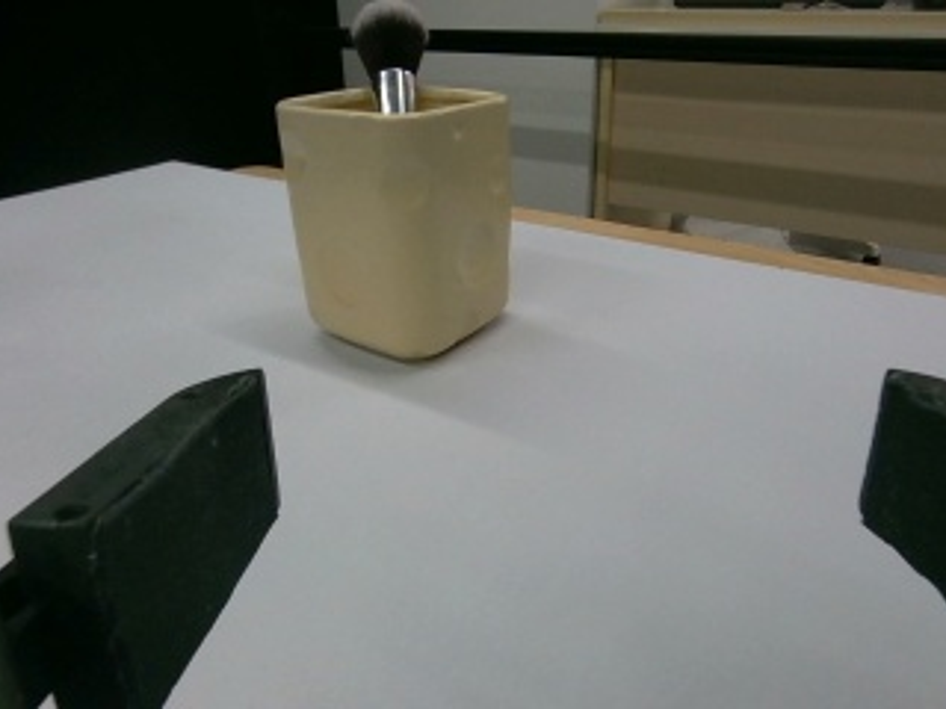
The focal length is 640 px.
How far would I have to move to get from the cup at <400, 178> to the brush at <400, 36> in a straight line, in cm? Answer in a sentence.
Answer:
The brush at <400, 36> lies at a distance from the cup at <400, 178> of about 9.5 centimeters.
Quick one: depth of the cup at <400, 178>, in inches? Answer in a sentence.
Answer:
The depth of the cup at <400, 178> is 9.7 inches.
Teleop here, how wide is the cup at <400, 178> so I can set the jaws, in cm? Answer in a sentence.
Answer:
The cup at <400, 178> is roughly 9.6 centimeters across.
